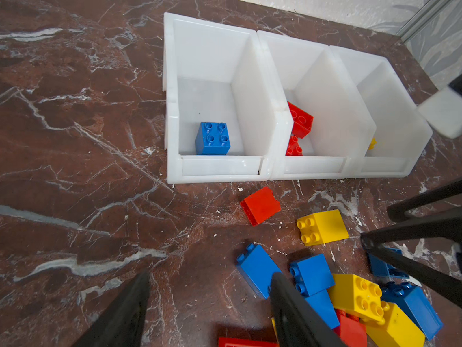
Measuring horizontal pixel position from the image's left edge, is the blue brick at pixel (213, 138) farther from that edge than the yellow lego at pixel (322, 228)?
no
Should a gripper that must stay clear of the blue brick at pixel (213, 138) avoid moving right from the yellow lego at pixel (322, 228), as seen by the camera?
no
